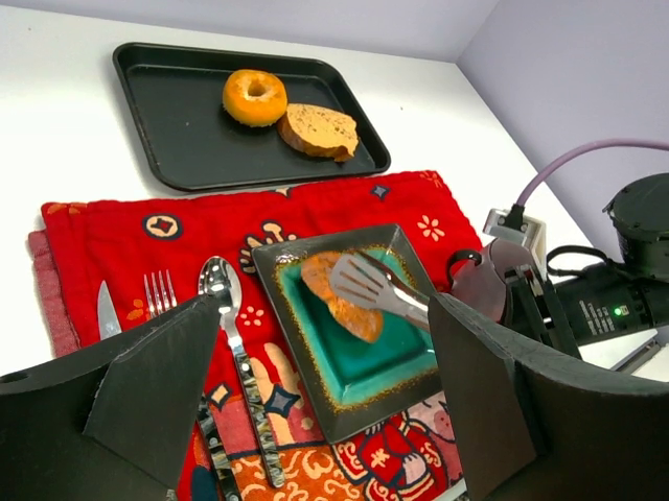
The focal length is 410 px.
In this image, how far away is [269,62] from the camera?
2.038ft

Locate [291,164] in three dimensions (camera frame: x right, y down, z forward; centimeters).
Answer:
(-6.2, -12.3, 54.8)

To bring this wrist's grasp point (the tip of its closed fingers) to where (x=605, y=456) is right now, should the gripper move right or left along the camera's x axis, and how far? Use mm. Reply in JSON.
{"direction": "right", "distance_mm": 43}

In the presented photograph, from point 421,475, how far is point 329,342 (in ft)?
0.500

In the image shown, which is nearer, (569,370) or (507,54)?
(569,370)

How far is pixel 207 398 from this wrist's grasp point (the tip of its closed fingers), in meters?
0.244

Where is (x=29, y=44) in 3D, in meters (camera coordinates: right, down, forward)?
(-0.360, -0.248, 0.474)

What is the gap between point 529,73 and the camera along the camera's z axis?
82.9 cm

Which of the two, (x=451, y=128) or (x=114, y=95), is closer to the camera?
(x=114, y=95)

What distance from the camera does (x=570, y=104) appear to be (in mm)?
778

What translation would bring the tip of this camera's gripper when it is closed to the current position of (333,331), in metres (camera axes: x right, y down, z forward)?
(0.002, 0.062, 0.279)

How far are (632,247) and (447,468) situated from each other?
263 mm

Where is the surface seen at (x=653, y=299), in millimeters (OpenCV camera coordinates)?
(238, 32, 305)

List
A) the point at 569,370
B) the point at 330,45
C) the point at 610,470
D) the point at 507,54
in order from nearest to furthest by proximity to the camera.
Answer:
the point at 610,470 < the point at 569,370 < the point at 330,45 < the point at 507,54

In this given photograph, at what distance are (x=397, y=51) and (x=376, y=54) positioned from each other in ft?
0.209

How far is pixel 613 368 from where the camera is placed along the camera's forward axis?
0.608 m

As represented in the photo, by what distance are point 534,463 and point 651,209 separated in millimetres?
274

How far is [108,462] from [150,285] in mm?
318

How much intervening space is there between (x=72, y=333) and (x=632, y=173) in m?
0.860

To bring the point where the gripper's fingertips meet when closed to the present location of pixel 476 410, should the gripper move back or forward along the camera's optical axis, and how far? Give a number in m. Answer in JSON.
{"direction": "back", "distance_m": 0.049}

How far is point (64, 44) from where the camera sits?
495 mm

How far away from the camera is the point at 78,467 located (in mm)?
70

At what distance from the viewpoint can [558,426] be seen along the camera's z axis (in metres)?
0.063

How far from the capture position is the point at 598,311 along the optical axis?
321 mm

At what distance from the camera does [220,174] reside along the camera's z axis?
1.602 ft

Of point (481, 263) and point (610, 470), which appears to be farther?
point (481, 263)

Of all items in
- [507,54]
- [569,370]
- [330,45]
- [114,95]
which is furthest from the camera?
[507,54]
